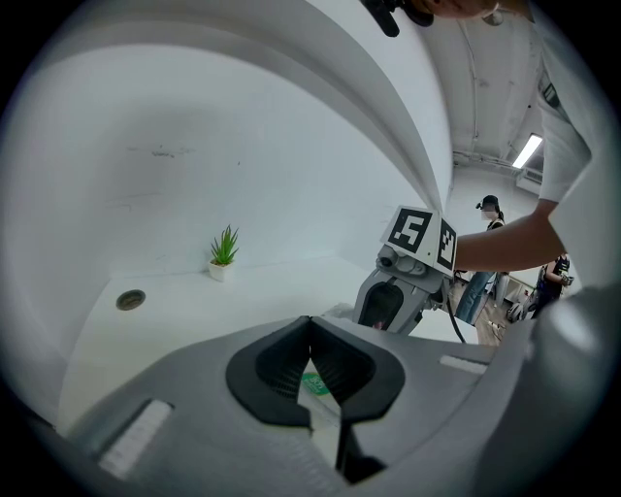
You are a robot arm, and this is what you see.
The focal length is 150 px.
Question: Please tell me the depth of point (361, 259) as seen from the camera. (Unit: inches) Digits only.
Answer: 34.5

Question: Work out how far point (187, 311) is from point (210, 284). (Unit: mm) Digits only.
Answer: 94

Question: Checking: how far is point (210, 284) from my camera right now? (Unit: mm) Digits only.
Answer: 304

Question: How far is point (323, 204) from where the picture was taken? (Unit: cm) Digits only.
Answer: 53.3

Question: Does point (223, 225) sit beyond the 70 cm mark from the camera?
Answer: no

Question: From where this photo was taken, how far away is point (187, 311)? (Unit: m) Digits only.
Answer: 0.215

